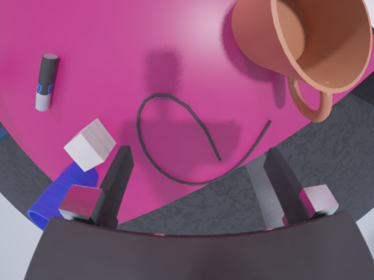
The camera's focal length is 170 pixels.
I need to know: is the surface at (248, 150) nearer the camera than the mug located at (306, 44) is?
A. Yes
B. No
B
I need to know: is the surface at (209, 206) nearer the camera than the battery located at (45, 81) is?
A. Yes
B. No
B
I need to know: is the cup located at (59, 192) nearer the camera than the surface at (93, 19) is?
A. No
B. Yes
A
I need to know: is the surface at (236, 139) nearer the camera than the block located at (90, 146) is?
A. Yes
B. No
B
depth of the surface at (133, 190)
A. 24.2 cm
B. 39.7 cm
A
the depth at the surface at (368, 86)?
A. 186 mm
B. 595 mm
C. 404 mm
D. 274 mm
B
